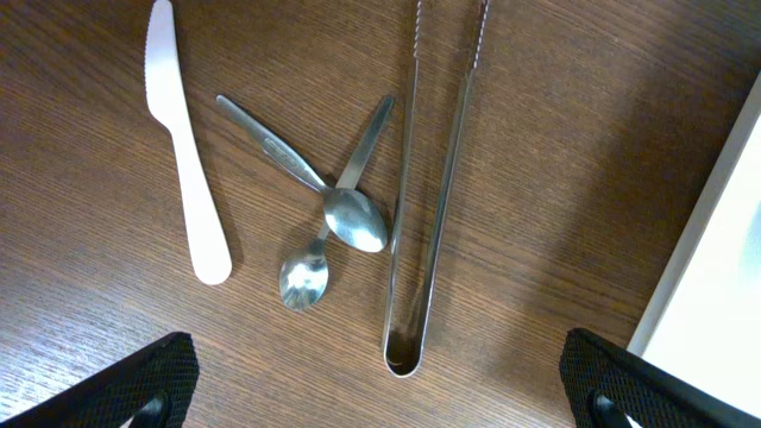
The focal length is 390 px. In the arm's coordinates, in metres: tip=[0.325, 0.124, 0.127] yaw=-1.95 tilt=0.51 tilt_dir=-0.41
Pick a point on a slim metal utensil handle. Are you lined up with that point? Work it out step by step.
Slim metal utensil handle: at (402, 367)
Going straight down, the gripper lands at: (375, 284)
Error right in the image ≈ 0.016 m
Error up in the image ≈ -0.049 m
Image right, in the arm's axes = (cos(yaw), sin(yaw)) = (cos(-1.95), sin(-1.95)) = (-0.370, -0.929)
Image up, in the arm's axes = (-sin(yaw), cos(yaw)) = (0.929, -0.370)
Move = error right × image right + error up × image up = 0.016 × (-0.370, -0.929) + (-0.049) × (0.929, -0.370) = (-0.051, 0.003) m
Target = tip + move = (0.325, 0.124) + (-0.051, 0.003) = (0.274, 0.127) m
Length of the move = √((-0.051)² + 0.003²) = 0.051 m
Lined up (within 0.02 m)? 0.051 ≥ 0.02, so no
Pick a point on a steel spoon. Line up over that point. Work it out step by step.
Steel spoon: at (352, 214)
Going straight down, the gripper lands at: (375, 284)
Error right in the image ≈ -0.013 m
Error up in the image ≈ 0.041 m
Image right, in the arm's axes = (cos(yaw), sin(yaw)) = (cos(-1.95), sin(-1.95)) = (-0.370, -0.929)
Image up, in the arm's axes = (-sin(yaw), cos(yaw)) = (0.929, -0.370)
Move = error right × image right + error up × image up = -0.013 × (-0.370, -0.929) + 0.041 × (0.929, -0.370) = (0.043, -0.003) m
Target = tip + move = (0.325, 0.124) + (0.043, -0.003) = (0.368, 0.121) m
Length of the move = √(0.043² + (-0.003)²) = 0.043 m
Lined up before moving (within 0.02 m)? 0.043 ≥ 0.02, so no
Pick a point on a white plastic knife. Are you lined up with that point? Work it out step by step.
White plastic knife: at (209, 253)
Going straight down, the gripper lands at: (375, 284)
Error right in the image ≈ -0.097 m
Error up in the image ≈ 0.019 m
Image right, in the arm's axes = (cos(yaw), sin(yaw)) = (cos(-1.95), sin(-1.95)) = (-0.370, -0.929)
Image up, in the arm's axes = (-sin(yaw), cos(yaw)) = (0.929, -0.370)
Move = error right × image right + error up × image up = -0.097 × (-0.370, -0.929) + 0.019 × (0.929, -0.370) = (0.054, 0.083) m
Target = tip + move = (0.325, 0.124) + (0.054, 0.083) = (0.379, 0.207) m
Length of the move = √(0.054² + 0.083²) = 0.099 m
Lined up (within 0.02 m)? 0.099 ≥ 0.02, so no
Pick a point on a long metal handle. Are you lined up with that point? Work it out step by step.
Long metal handle: at (276, 148)
Going straight down, the gripper lands at: (375, 284)
Error right in the image ≈ -0.060 m
Error up in the image ≈ 0.082 m
Image right, in the arm's axes = (cos(yaw), sin(yaw)) = (cos(-1.95), sin(-1.95)) = (-0.370, -0.929)
Image up, in the arm's axes = (-sin(yaw), cos(yaw)) = (0.929, -0.370)
Move = error right × image right + error up × image up = -0.060 × (-0.370, -0.929) + 0.082 × (0.929, -0.370) = (0.098, 0.025) m
Target = tip + move = (0.325, 0.124) + (0.098, 0.025) = (0.423, 0.149) m
Length of the move = √(0.098² + 0.025²) = 0.101 m
Lined up (within 0.02 m)? 0.101 ≥ 0.02, so no
